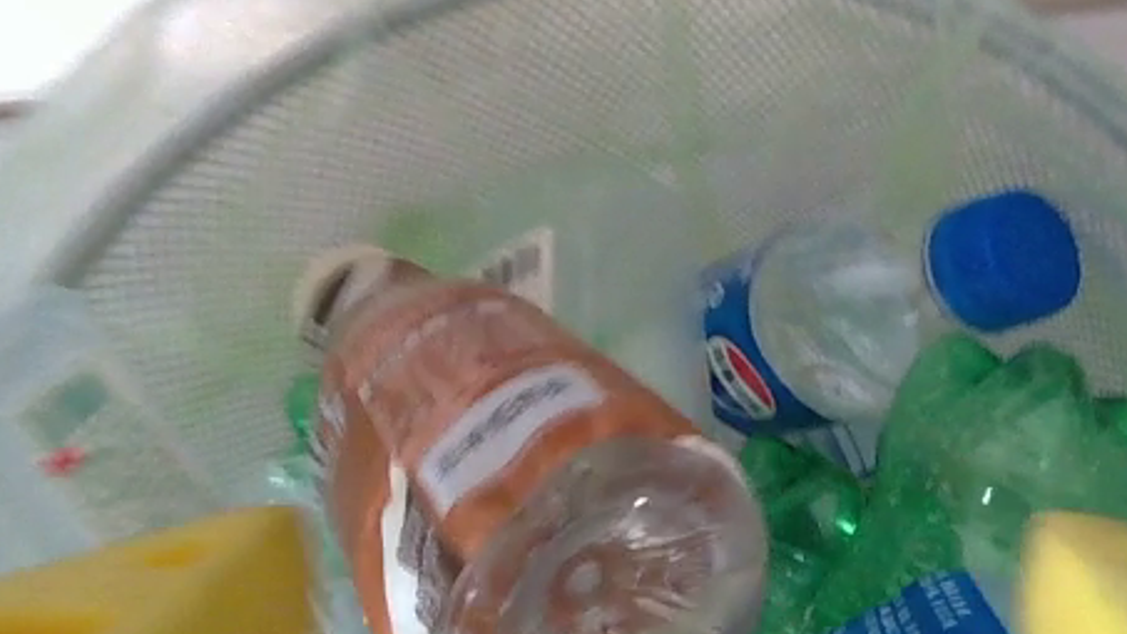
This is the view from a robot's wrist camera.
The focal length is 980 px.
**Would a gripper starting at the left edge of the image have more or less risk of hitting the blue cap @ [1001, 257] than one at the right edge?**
Less

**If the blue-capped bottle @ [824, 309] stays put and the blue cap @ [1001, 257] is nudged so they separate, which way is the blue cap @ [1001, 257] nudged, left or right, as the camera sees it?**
Right

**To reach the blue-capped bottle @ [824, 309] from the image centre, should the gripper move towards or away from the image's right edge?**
Towards

